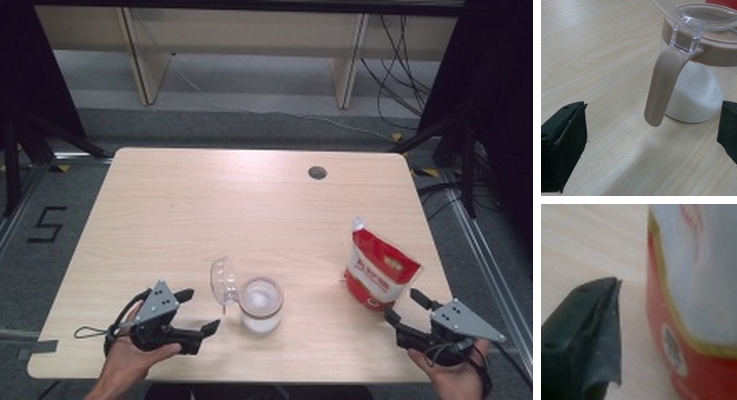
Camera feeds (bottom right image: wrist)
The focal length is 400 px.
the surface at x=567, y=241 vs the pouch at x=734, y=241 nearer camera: the pouch at x=734, y=241
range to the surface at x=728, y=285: 10.5 cm
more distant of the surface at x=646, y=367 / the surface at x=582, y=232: the surface at x=582, y=232
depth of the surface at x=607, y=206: 30.3 cm
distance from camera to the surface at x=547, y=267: 25.5 cm
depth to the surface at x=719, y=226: 9.6 cm
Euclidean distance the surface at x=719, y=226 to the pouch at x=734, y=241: 0.5 cm
